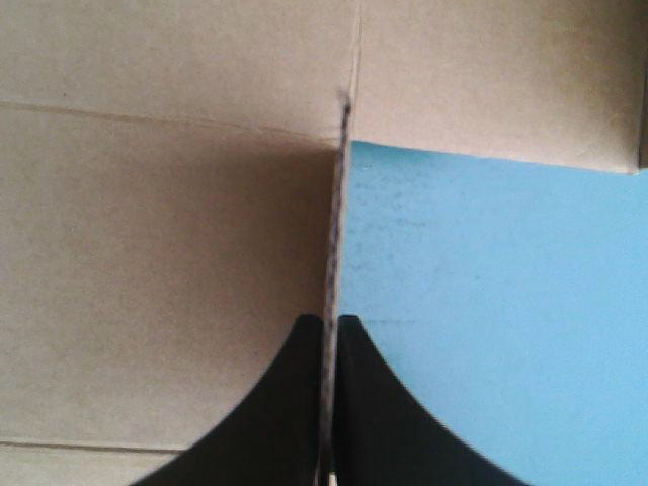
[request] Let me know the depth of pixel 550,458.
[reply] 285 mm
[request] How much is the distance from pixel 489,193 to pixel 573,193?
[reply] 50 mm
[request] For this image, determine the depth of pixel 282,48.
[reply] 201 mm
